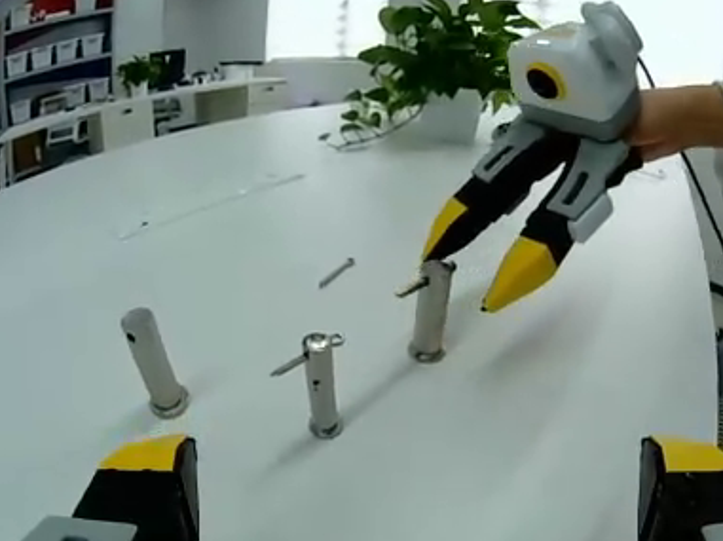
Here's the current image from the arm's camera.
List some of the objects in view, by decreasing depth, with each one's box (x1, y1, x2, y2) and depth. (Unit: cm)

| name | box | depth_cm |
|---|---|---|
| black monitor | [150, 49, 186, 91] | 275.9 |
| metal cylinder | [408, 260, 455, 363] | 23.7 |
| metal cylinder | [304, 334, 342, 438] | 19.5 |
| metal cylinder | [121, 308, 190, 418] | 19.0 |

